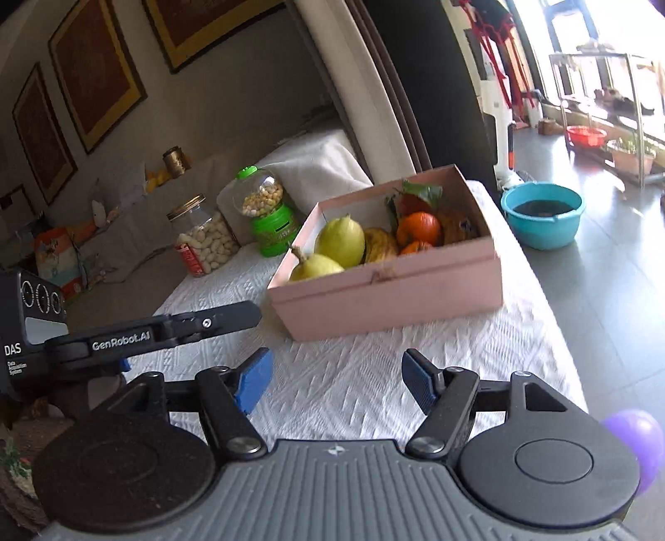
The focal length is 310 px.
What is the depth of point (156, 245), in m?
1.372
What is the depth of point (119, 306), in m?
0.995
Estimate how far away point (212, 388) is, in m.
0.080
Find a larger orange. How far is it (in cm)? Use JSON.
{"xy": [421, 226], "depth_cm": 31.6}
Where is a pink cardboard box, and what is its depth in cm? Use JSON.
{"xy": [451, 280], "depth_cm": 22.9}
